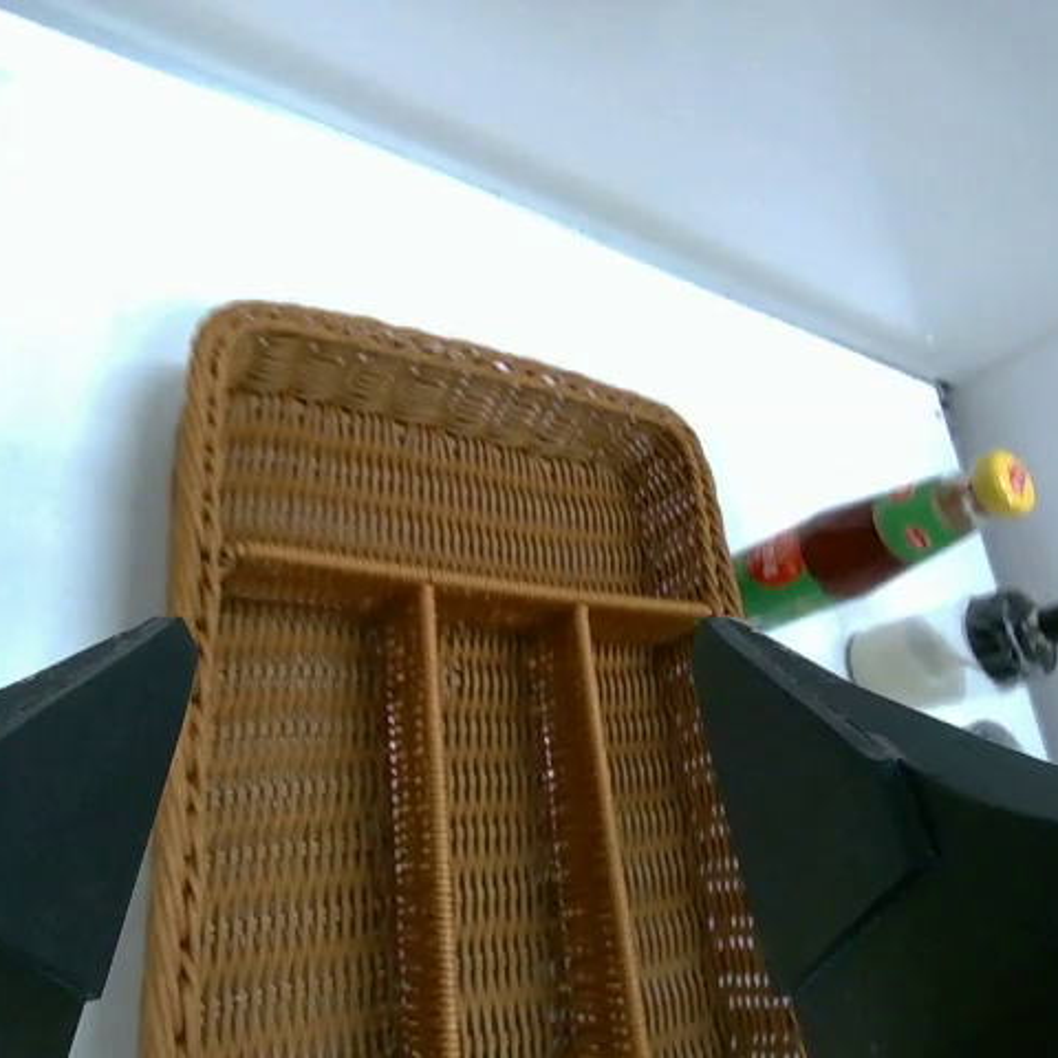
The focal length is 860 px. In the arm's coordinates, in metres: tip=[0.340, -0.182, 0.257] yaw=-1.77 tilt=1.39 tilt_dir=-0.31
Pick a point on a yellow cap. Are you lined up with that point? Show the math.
Yellow cap: pixel (1003, 486)
Going straight down, the gripper lands at: (144, 828)
Offset right in the image ≈ 0.326 m
Offset up in the image ≈ 0.154 m
Image right, in the arm's axes = (cos(yaw), sin(yaw)) = (cos(-1.77), sin(-1.77)) = (-0.198, -0.980)
Image up, in the arm's axes = (-sin(yaw), cos(yaw)) = (0.980, -0.198)
Move = offset right * image right + offset up * image up = 0.326 * (-0.198, -0.980) + 0.154 * (0.980, -0.198) = (0.086, -0.350) m
New position = tip + move = (0.340, -0.182) + (0.086, -0.350) = (0.426, -0.532) m
Length of the move = sqrt(0.086^2 + (-0.350)^2) = 0.360 m
Lined up (within 0.02 m)? 0.360 >= 0.02, so no
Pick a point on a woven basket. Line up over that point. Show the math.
Woven basket: pixel (441, 838)
Going straight down, the gripper lands at: (144, 828)
Offset right in the image ≈ 0.101 m
Offset up in the image ≈ -0.003 m
Image right, in the arm's axes = (cos(yaw), sin(yaw)) = (cos(-1.77), sin(-1.77)) = (-0.198, -0.980)
Image up, in the arm's axes = (-sin(yaw), cos(yaw)) = (0.980, -0.198)
Move = offset right * image right + offset up * image up = 0.101 * (-0.198, -0.980) + (-0.003) * (0.980, -0.198) = (-0.023, -0.098) m
New position = tip + move = (0.340, -0.182) + (-0.023, -0.098) = (0.317, -0.280) m
Length of the move = sqrt((-0.023)^2 + (-0.098)^2) = 0.101 m
Already lined up (within 0.02 m)? 0.101 >= 0.02, so no
